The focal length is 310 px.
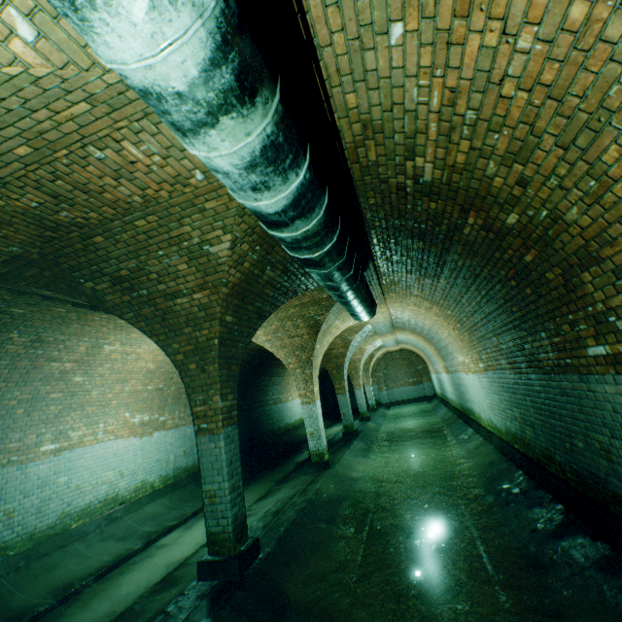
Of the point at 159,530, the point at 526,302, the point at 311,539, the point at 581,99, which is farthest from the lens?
the point at 159,530

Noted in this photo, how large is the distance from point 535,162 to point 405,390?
27119mm

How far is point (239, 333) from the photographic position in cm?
514

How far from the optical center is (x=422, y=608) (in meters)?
3.61

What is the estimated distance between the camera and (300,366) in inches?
372

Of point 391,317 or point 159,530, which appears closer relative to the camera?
point 159,530

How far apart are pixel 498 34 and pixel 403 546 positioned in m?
6.27

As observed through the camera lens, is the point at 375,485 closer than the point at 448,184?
No

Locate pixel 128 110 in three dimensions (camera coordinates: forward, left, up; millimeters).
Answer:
(2279, 1336, 1471)

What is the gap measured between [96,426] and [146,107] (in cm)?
831

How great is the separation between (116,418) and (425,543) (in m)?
7.96

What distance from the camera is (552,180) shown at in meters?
2.39

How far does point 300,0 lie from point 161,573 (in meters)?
8.01

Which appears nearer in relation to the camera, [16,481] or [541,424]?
[541,424]

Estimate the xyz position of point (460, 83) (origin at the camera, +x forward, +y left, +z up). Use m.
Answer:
(2.14, -1.03, 1.57)

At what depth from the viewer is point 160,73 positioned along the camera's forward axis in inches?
46.5

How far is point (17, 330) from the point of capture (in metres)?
5.68

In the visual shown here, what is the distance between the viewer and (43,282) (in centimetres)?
427

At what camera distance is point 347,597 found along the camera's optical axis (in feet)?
12.7

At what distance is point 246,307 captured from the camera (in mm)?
5035

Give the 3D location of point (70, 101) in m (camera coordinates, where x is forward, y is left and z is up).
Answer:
(2.07, 1.60, 1.40)

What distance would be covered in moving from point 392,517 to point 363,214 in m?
5.75

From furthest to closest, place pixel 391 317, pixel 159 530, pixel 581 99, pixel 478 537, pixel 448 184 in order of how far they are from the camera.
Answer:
pixel 391 317 → pixel 159 530 → pixel 478 537 → pixel 448 184 → pixel 581 99
